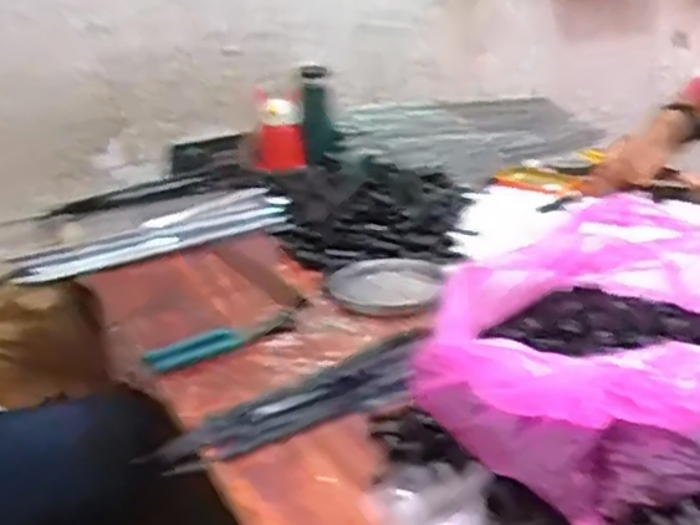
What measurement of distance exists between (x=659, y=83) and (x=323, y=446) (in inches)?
57.29

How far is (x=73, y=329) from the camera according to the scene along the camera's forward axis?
1.403m

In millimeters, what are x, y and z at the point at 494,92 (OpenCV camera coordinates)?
(293, -345, 1760)

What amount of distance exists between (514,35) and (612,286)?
3.783 ft

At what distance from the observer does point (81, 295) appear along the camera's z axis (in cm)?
138.1

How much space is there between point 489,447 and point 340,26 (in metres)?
1.192

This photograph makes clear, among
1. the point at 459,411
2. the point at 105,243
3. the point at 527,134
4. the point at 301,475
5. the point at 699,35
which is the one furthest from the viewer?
the point at 699,35

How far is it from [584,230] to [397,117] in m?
0.940

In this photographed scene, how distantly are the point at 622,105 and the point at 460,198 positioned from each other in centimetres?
83.6

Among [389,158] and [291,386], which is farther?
[389,158]

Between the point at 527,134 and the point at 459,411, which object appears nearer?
the point at 459,411

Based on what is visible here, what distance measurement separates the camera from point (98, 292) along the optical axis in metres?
1.372

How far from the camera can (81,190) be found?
157.5cm

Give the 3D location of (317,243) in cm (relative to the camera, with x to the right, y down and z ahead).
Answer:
(-4.2, -2.5, 114.2)

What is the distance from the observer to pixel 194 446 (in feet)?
2.543

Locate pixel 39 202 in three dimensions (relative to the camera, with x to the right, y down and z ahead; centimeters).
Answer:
(-55.3, -10.8, 157.1)

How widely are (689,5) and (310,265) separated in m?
1.139

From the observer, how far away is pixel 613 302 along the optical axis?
0.679 metres

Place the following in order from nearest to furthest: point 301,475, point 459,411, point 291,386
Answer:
point 459,411, point 301,475, point 291,386

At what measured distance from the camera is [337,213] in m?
1.169

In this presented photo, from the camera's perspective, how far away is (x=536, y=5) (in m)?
1.745

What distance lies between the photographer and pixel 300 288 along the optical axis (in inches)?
43.82
